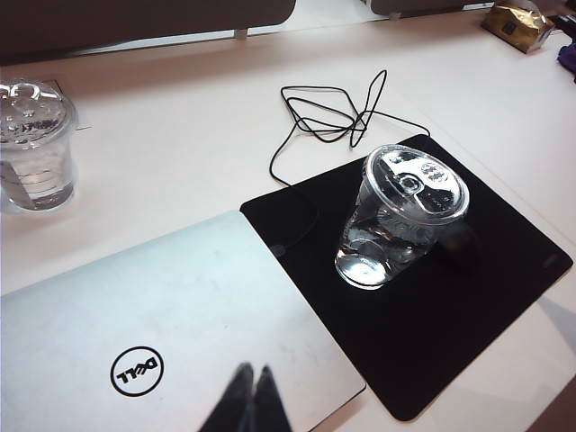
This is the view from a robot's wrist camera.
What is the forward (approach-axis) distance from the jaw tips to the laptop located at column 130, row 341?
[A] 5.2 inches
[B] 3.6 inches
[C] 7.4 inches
[C] 7.4 inches
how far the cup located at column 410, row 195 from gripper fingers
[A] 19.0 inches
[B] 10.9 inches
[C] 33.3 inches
[B] 10.9 inches
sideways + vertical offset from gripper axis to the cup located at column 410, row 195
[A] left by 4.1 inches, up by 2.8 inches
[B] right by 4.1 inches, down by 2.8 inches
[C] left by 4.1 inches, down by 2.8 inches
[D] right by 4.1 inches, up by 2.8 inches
[B] right by 4.1 inches, down by 2.8 inches
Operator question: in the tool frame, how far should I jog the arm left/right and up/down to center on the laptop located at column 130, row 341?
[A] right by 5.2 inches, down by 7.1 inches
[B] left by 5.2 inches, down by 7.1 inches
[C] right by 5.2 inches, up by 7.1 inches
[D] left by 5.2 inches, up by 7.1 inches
[B] left by 5.2 inches, down by 7.1 inches
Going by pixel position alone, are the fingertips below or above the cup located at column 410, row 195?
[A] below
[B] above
[A] below
